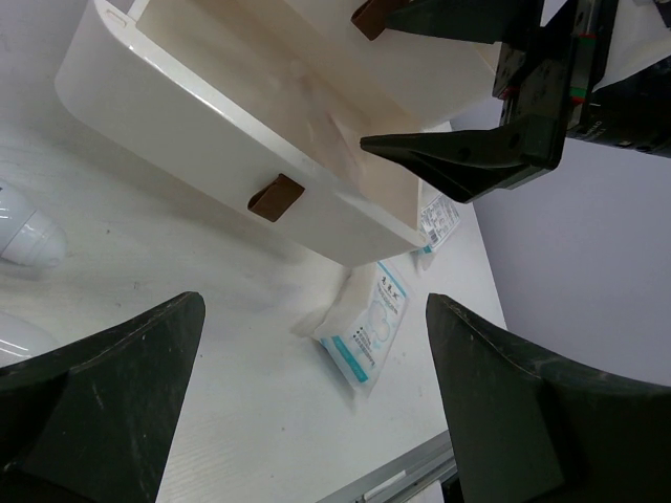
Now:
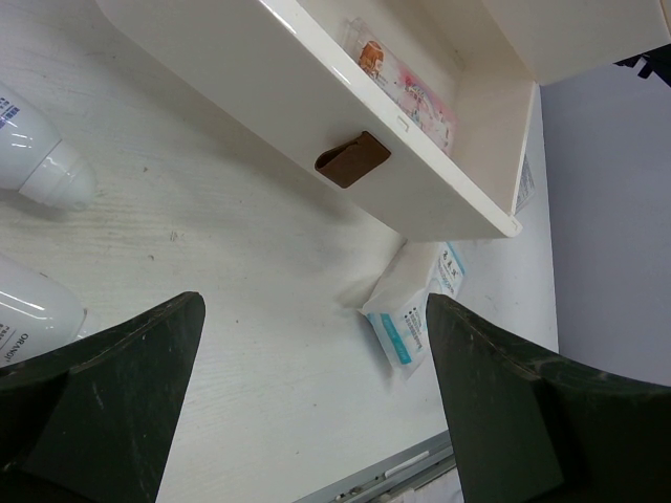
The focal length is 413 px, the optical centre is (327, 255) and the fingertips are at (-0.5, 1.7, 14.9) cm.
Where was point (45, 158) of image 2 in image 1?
[23, 225]
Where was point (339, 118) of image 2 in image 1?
[257, 167]
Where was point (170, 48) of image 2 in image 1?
[121, 130]
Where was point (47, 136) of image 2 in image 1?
[24, 208]
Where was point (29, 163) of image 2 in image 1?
[10, 231]
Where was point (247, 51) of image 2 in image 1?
[179, 124]
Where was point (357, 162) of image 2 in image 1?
[279, 199]
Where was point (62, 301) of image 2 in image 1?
[43, 342]
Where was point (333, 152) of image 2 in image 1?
[260, 193]
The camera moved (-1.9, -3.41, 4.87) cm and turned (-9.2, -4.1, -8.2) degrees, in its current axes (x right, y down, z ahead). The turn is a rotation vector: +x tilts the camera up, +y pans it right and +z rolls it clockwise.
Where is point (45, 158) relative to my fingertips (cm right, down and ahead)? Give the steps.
Match in image 1: (23, 225)
Lens distortion: small
Without the rotation = (23, 225) rotated by (9.2, 4.1, 8.2) degrees = (69, 119)
Disparity in y = 119 − 158 = -39 px
Pixels from centre = 119 − 255 = -136 px
Depth = (focal length × move down − pixels from centre × move ahead) / disparity = (413 × (-3.41) − (-136) × 4.87) / (-39) = (-1408.33 − (-662.32)) / (-39) = -746.01 / (-39) = 19.1 cm
Right of the camera ≈ -13.2 cm
Down from the camera ≈ -4.6 cm
Offset = (right, down, depth) − fingertips = (-13.2, -4.6, 19.1) − (-0.5, 1.7, 14.9) = (-12.7, -6.3, 4.2) cm
Is that point where the fingertips would close? no
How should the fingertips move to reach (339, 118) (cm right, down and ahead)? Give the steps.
Match in image 1: (257, 167)
Lens distortion: small
Without the rotation = (257, 167) rotated by (9.2, 4.1, 8.2) degrees = (303, 88)
Disparity in x = 303 − 339 = -36 px
Pixels from centre = 303 − 327 = -24 px
Depth = (focal length × move right − pixels from centre × move ahead) / disparity = (413 × (-1.9) − (-24) × 4.87) / (-36) = (-784.7 − (-116.88)) / (-36) = -667.82 / (-36) = 18.6 cm
Right of the camera = (x − centre x) × depth / focal length = (339 − 327) × 18.6 / 413 = 0.5 cm
Down from the camera = (y − centre y) × depth / focal length = (118 − 255) × 18.6 / 413 = -6.2 cm
Offset = (right, down, depth) − fingertips = (0.5, -6.2, 18.6) − (-0.5, 1.7, 14.9) = (1.0, -7.9, 3.7) cm
Is that point where the fingertips would close? no
